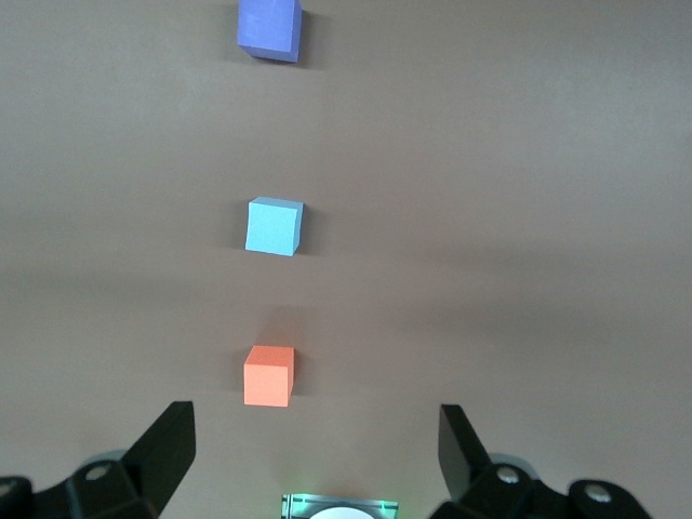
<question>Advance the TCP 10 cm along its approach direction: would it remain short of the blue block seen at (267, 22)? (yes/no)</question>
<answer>yes</answer>
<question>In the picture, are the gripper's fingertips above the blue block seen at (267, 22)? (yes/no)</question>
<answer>no</answer>
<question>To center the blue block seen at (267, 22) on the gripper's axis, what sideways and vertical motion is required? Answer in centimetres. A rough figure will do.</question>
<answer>7 cm to the left, 29 cm up</answer>
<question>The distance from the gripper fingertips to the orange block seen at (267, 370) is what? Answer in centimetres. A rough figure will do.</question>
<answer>approximately 43 cm</answer>
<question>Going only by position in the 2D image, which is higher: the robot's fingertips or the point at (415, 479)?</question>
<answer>the robot's fingertips</answer>
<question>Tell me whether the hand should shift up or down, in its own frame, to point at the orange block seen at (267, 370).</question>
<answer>down</answer>
